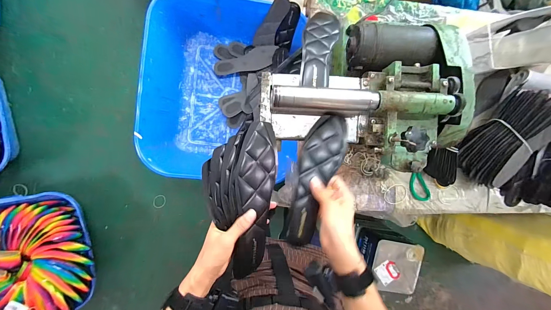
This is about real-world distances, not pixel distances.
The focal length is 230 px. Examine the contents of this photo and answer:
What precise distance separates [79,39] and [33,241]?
1031mm

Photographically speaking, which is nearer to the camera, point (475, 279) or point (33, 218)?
point (33, 218)

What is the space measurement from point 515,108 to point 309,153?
63.2 cm

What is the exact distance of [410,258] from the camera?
107.9cm

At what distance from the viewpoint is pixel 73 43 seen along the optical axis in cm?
120.9

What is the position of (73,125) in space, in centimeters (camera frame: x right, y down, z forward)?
(-108.3, -15.8, 124.8)

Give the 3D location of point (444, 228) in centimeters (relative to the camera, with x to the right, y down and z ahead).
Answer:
(92.0, 40.0, 127.0)

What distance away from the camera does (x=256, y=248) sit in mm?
375

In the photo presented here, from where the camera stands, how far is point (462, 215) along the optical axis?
1138 mm

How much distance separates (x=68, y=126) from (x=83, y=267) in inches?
28.73

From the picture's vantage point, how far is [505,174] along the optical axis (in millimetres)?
634

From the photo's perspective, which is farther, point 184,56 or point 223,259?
point 184,56

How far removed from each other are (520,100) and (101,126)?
1.713m

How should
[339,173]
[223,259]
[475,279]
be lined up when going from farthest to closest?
[475,279], [339,173], [223,259]

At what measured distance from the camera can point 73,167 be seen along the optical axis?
4.129 ft

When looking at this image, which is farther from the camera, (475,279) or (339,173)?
(475,279)

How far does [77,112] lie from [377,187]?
4.935 feet

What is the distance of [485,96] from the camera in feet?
2.327

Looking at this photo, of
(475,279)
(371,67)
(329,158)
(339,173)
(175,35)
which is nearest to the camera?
(329,158)

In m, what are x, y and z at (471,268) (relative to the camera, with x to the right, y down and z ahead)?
(1.236, 0.716, 1.470)

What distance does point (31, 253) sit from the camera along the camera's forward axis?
3.473 ft

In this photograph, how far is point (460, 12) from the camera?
681 mm

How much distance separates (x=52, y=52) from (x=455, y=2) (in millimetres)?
1814
